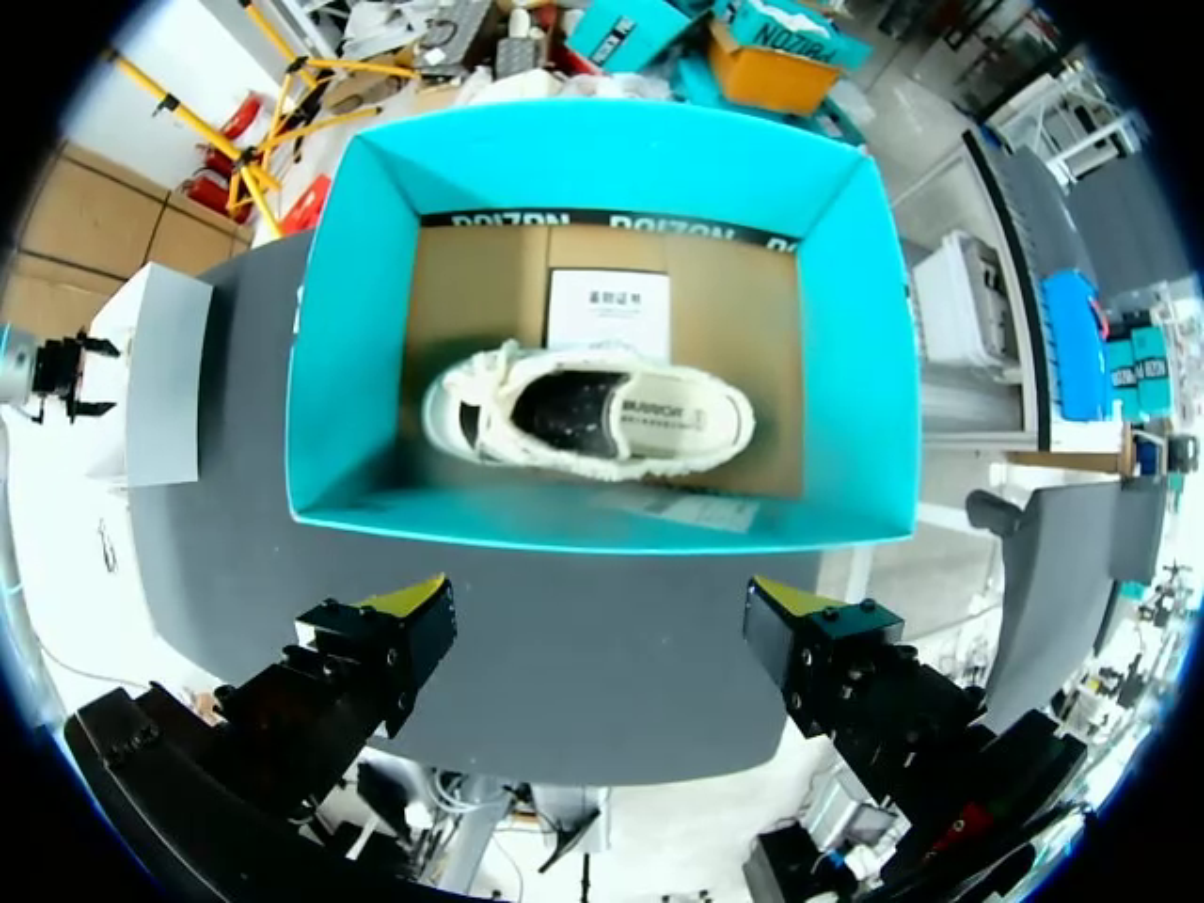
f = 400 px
i wonder if the shoe is wider than 4 centimeters
Reply YES or NO. YES.
I'd like to know the distance between the shoe at pixel (599, 412) and the teal box at pixel (352, 478). In cm, please. A rough figure will do. 20 centimeters.
